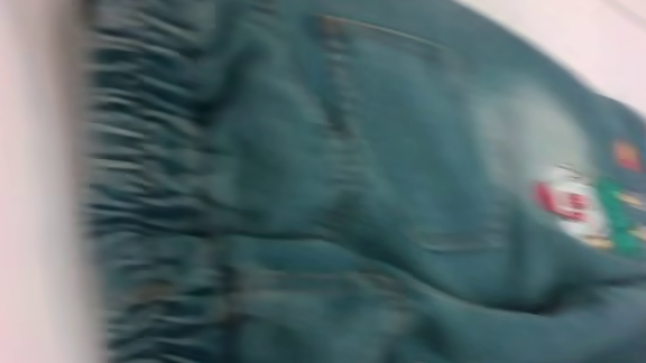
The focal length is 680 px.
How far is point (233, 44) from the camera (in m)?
0.27
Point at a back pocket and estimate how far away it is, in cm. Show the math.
Location: (403, 86)
Opposite edges: (389, 30), (444, 249)
Size in pixels = √((444 − 389)² + (249 − 30)²) = 226 px
Physical size ≈ 11.5 cm
Distance from the camera = focal length × physical size ÷ size in pixels = 680 × 11.5 ÷ 226 = 34.6 cm
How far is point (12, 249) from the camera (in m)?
0.21
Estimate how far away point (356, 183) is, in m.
0.28
